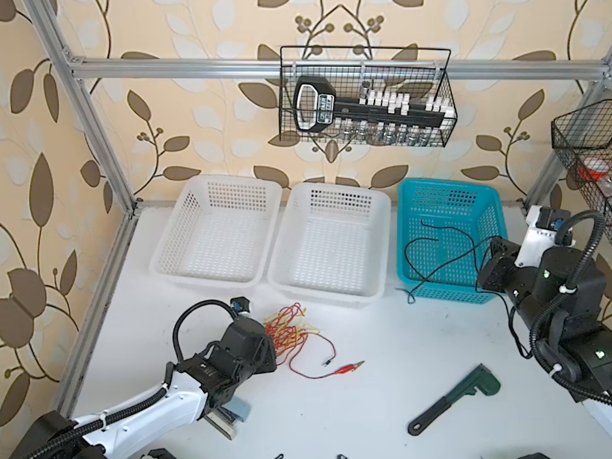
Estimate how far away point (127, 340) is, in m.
0.977
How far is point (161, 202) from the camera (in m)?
1.224
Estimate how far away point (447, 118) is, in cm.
84.5
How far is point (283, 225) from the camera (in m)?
1.042
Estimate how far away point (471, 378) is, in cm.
88.9
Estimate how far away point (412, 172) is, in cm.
116.9
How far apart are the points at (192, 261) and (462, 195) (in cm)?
74.1
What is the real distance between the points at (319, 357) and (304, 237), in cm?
34.6
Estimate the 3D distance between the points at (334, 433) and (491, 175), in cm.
81.4
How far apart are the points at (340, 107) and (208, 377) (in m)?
0.572
